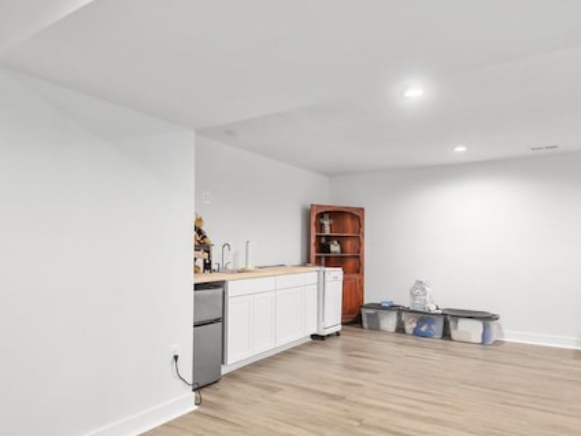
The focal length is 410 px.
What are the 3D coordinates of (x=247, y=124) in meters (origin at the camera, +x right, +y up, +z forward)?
(-0.42, 0.89, 3.99)

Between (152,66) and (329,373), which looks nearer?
(152,66)

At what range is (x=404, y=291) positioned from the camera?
6.24 meters

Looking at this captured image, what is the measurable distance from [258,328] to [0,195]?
2684mm

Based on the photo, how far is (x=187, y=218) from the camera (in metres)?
3.14

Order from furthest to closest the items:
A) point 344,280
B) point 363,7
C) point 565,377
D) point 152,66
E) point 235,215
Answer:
1. point 344,280
2. point 235,215
3. point 565,377
4. point 152,66
5. point 363,7

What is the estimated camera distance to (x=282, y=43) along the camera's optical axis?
1.89 meters

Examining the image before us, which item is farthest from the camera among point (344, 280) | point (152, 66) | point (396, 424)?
point (344, 280)

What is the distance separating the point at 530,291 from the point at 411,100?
3534mm

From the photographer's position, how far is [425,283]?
5.88 meters

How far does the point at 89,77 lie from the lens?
2.28 metres

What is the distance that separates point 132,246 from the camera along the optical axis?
8.94ft

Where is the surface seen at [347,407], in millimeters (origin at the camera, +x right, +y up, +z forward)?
(446, -1489, 3085)

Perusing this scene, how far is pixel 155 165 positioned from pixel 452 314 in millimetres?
4387

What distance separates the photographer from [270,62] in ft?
6.83

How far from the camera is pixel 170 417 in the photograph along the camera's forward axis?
287 cm

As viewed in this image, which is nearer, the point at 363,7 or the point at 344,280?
the point at 363,7

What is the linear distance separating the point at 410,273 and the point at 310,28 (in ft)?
16.7

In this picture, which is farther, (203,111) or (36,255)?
(203,111)

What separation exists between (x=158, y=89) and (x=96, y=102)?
0.44m

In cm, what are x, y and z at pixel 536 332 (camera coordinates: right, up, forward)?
(324, -151, 526)

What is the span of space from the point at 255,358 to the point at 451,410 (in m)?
2.12

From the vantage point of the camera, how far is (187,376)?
3.06 m
